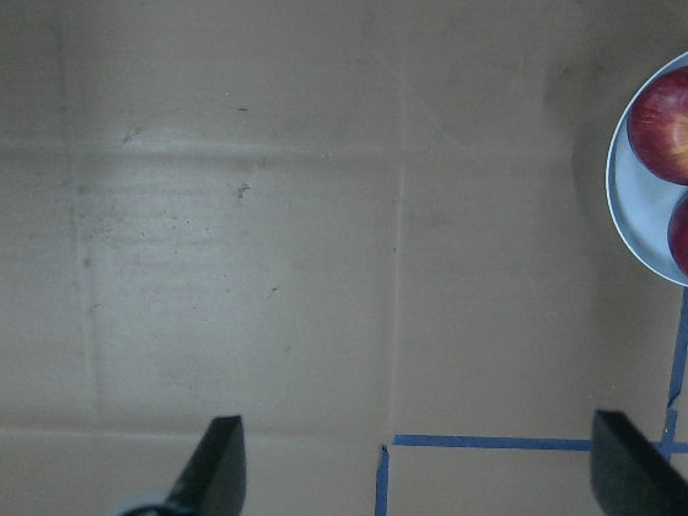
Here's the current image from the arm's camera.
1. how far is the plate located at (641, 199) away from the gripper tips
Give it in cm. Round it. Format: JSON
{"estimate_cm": 34}
